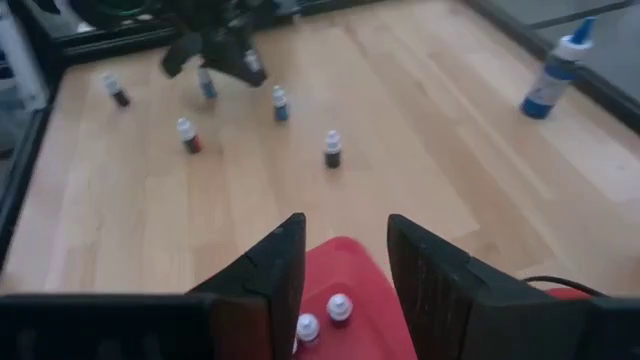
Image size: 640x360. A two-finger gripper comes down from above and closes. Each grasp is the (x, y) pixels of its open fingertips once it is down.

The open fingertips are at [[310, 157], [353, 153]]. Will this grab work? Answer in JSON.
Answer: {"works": true}

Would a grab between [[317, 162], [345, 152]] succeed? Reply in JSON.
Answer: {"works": true}

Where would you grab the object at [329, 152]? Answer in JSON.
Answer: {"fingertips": [[315, 157], [348, 156]]}

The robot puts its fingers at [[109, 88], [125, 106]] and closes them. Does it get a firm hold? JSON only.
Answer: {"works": true}

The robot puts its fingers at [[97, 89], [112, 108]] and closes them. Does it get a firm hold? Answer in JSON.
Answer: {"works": false, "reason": "slips"}

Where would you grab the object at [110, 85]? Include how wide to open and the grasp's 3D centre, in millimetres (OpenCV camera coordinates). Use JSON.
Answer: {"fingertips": [[106, 102], [131, 90]], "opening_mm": 38, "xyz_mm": [-290, -121, 466]}

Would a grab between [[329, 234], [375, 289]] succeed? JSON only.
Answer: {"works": true}

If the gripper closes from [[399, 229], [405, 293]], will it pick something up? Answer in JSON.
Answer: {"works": false, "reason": "misses"}

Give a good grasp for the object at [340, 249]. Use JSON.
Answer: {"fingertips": [[292, 264], [395, 259]]}

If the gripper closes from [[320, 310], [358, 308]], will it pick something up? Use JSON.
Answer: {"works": true}

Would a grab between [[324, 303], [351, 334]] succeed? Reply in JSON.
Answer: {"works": true}

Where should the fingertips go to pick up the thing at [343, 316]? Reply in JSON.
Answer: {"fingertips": [[336, 286], [344, 350]]}

